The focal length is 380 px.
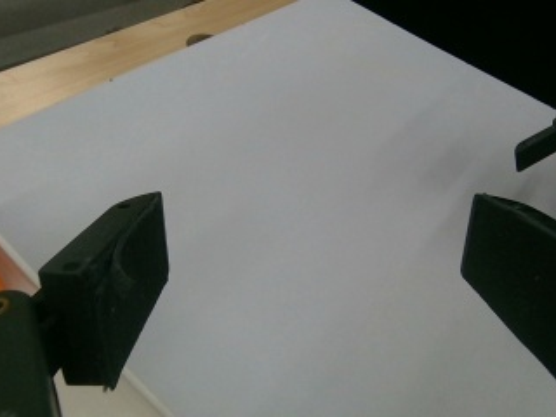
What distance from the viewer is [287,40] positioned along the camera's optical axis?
19.28 inches

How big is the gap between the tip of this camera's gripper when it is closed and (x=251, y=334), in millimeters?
170

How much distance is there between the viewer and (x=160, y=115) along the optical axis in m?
0.371

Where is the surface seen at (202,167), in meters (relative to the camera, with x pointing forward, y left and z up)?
(0.342, 0.069, 0.037)

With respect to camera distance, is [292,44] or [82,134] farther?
[292,44]

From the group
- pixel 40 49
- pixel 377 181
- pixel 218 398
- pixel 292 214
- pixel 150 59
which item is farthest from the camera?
pixel 40 49

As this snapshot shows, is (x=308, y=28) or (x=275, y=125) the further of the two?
(x=308, y=28)

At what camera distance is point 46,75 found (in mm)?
408

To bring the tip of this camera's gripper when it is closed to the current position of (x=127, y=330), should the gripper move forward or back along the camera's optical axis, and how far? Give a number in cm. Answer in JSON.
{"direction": "back", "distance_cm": 3.8}

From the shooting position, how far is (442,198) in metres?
0.369

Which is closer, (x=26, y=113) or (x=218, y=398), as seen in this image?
(x=218, y=398)

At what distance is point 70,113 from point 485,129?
453mm

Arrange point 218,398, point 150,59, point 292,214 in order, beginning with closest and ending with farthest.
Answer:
point 218,398 → point 292,214 → point 150,59

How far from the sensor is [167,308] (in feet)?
0.859

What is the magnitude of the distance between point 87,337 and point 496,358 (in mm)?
306

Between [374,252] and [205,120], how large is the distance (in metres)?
0.207

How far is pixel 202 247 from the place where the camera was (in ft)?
0.966

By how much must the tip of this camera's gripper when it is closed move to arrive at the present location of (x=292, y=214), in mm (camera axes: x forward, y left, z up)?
(215, -4, 2)

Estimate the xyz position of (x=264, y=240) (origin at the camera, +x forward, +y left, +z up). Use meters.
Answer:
(0.308, 0.011, -0.026)

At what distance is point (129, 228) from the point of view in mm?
77

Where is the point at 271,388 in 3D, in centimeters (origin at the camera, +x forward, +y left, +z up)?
(24.3, 0.4, -11.6)

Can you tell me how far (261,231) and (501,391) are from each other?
21.1 cm

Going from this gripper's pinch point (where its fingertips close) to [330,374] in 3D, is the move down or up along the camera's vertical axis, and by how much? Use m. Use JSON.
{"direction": "down", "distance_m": 0.105}

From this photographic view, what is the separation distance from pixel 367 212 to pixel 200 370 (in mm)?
194

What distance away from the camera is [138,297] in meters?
0.080

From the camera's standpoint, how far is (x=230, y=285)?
280 millimetres

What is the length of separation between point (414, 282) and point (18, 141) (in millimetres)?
358
